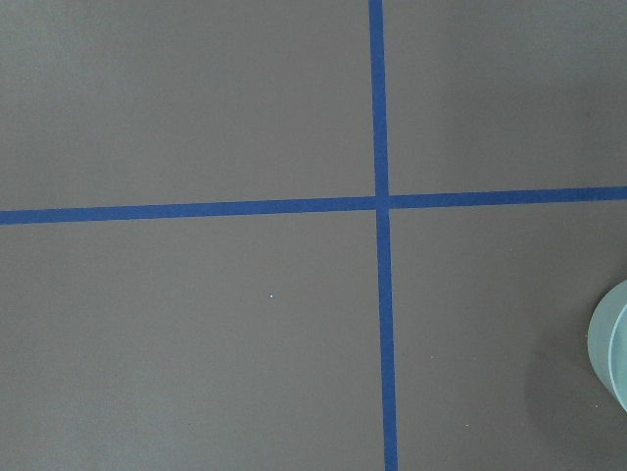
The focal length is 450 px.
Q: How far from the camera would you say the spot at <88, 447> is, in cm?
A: Close to 36.0cm.
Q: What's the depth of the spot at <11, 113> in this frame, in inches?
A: Close to 13.7in.
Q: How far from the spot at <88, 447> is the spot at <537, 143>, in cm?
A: Approximately 42.3cm.
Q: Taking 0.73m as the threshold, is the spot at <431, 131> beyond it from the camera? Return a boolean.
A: False
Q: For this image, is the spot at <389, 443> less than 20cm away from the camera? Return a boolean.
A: False
